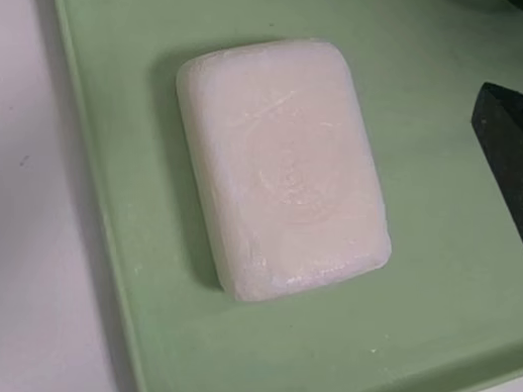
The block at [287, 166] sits 221 mm from the camera.
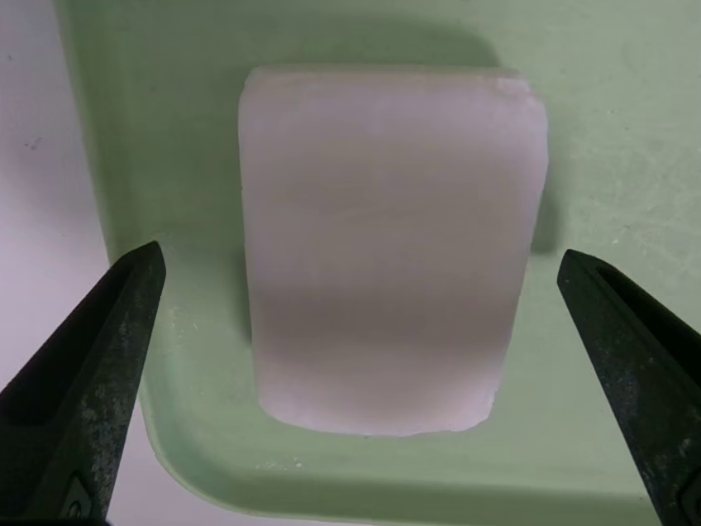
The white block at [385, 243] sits 109 mm from the camera.
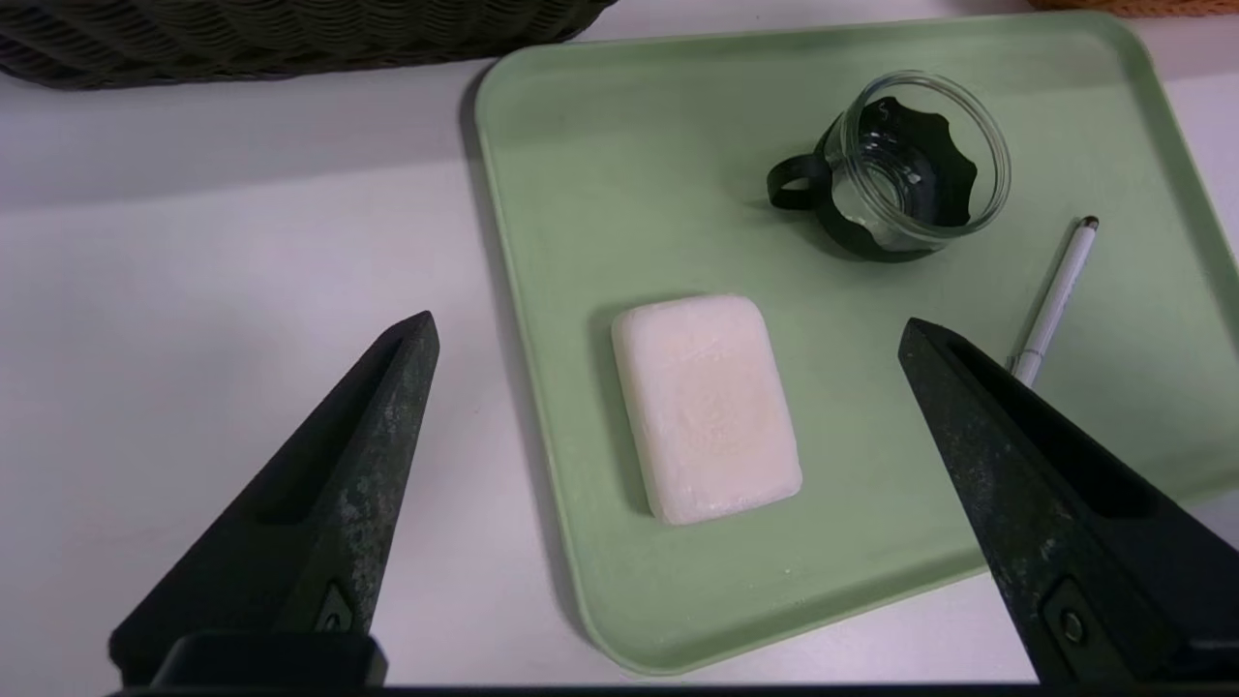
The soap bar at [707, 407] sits 240 mm from the camera.
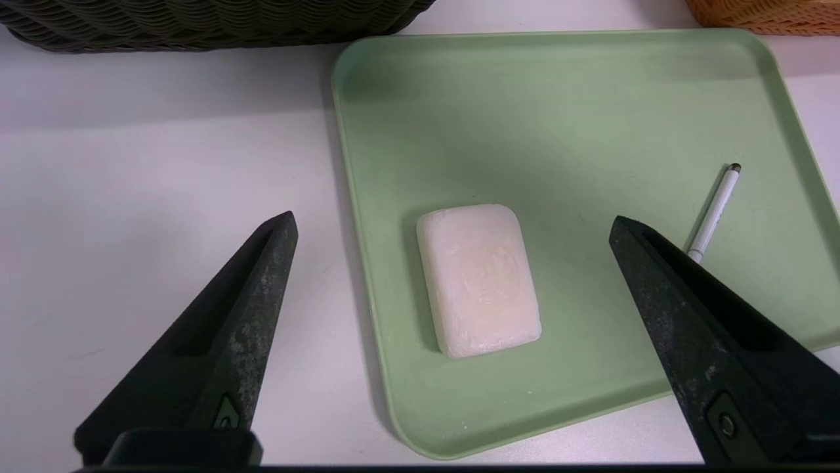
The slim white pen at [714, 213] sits 314 mm from the camera.
